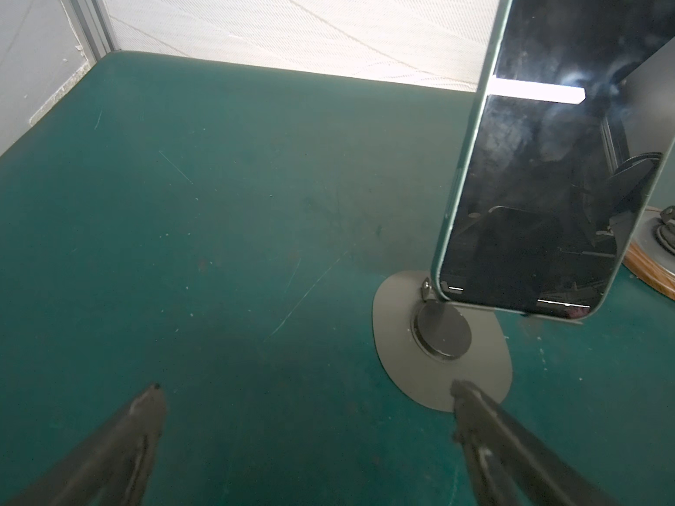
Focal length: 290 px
Input: right of the claw: the phone? Write 1 for yes and 0 for no.
Output: 1
Input: In the gripper's own coordinates, how far up or down is the phone from its approach axis?
Output: 9.5 cm up
Input: In a straight line, how far is the gray stand at (x=430, y=352) from the fingertips?
Output: approx. 10.8 cm
Input: Please report the distance between the lens and the phone.
Output: approx. 9.9 cm
